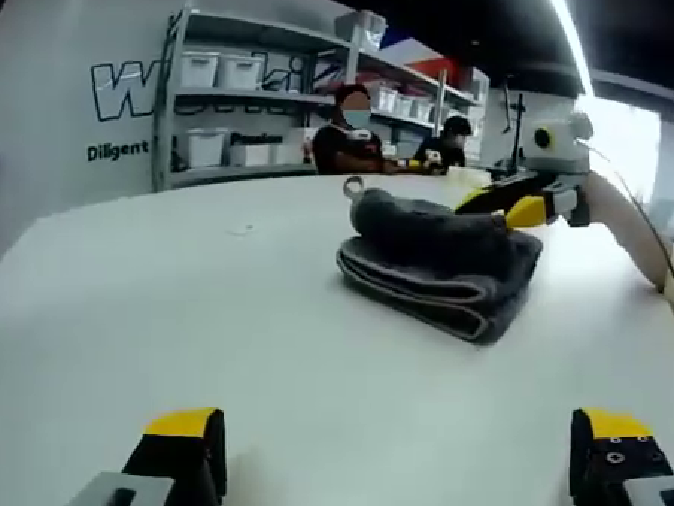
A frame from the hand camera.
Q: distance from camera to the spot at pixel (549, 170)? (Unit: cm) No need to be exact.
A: I'd estimate 30 centimeters.
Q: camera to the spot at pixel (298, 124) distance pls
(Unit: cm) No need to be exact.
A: Depth: 300 centimeters.
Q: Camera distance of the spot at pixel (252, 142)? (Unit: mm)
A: Its depth is about 2738 millimeters.
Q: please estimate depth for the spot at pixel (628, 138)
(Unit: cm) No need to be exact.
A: Roughly 331 centimeters.
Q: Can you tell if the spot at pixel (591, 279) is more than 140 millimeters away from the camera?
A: Yes
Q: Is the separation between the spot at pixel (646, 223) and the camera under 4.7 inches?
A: No
